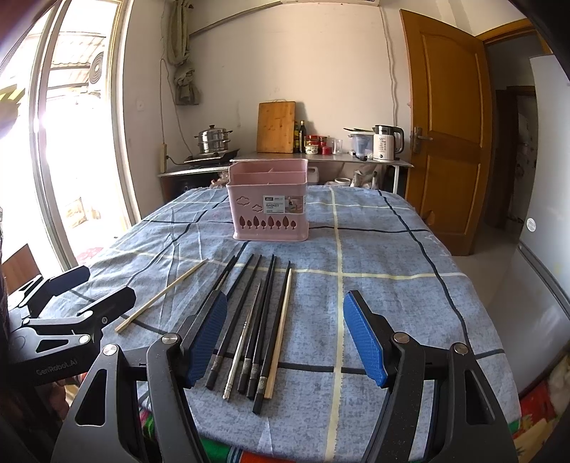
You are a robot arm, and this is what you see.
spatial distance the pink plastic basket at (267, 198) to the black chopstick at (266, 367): 27.8 centimetres
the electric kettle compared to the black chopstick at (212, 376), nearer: the black chopstick
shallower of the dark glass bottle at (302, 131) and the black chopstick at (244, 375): the black chopstick
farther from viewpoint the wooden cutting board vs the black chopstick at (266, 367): the wooden cutting board
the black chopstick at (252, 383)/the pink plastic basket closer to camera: the black chopstick
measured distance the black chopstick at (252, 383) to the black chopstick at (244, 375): 1.2 centimetres
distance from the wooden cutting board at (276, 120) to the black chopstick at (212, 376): 176.8 centimetres
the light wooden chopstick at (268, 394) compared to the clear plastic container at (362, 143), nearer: the light wooden chopstick
